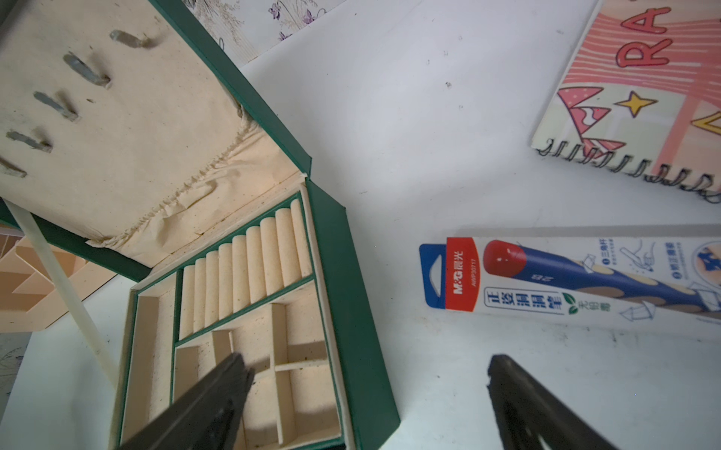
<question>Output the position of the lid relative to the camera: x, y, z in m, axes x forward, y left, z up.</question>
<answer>(0.195, 0.176, 0.055)</answer>
